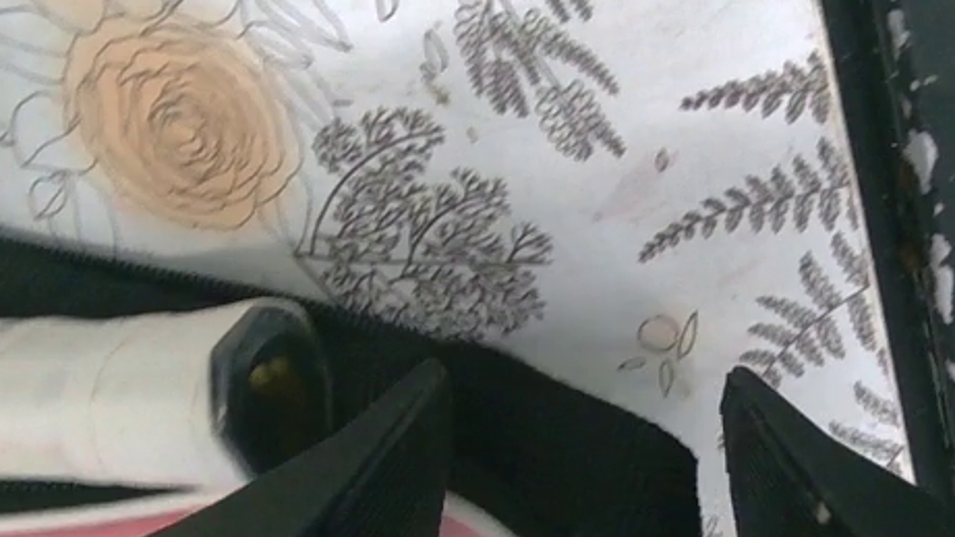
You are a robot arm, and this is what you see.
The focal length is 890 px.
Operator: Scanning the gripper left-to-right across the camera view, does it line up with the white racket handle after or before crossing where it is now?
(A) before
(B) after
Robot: (A) before
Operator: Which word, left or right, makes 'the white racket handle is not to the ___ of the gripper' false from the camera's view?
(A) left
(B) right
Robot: (A) left
